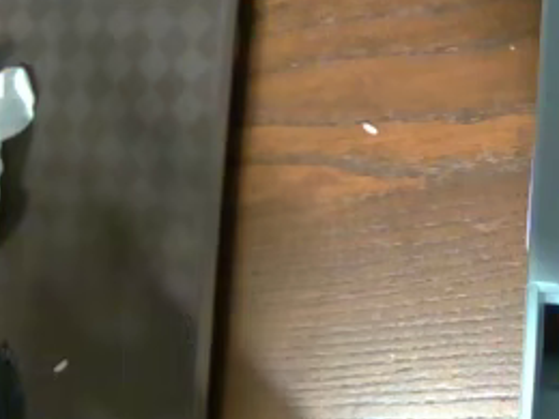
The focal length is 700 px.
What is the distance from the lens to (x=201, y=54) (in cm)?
28.5

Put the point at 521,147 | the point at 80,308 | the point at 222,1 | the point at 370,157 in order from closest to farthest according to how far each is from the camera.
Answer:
the point at 521,147 < the point at 370,157 < the point at 222,1 < the point at 80,308

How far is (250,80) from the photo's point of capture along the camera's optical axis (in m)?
0.278

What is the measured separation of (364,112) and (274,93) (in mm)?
38

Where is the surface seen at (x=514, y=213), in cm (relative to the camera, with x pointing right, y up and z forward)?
(8.2, -0.2, 23.5)

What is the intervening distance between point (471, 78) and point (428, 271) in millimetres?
71

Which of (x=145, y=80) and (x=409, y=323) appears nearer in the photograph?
(x=409, y=323)

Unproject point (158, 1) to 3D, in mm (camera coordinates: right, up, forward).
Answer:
(-50, 87, 294)

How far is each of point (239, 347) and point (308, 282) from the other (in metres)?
0.038

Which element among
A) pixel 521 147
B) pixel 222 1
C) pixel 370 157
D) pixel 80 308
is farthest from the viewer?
pixel 80 308

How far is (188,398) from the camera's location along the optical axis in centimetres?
28.5

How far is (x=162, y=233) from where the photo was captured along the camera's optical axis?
291 millimetres

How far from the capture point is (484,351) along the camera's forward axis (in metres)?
0.240

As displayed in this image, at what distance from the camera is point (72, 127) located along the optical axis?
0.310 metres

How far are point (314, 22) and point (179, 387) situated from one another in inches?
5.96

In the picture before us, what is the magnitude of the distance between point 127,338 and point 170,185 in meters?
0.063

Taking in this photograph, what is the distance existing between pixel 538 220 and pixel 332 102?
0.450 feet

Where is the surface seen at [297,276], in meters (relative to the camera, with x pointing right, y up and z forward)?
(0.008, -0.025, 0.269)

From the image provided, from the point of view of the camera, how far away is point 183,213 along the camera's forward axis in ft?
0.941

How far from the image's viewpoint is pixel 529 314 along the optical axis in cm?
13.9

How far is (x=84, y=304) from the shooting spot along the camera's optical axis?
30.5 cm

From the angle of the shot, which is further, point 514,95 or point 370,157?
point 370,157

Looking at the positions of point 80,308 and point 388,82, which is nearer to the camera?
point 388,82
